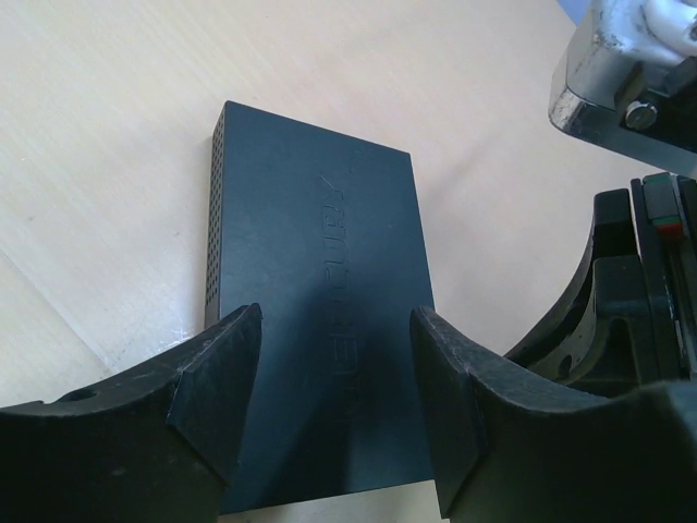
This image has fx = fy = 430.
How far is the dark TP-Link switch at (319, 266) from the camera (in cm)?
18.2
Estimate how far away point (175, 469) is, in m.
0.078
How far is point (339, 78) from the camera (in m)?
0.260
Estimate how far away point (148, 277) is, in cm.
16.4
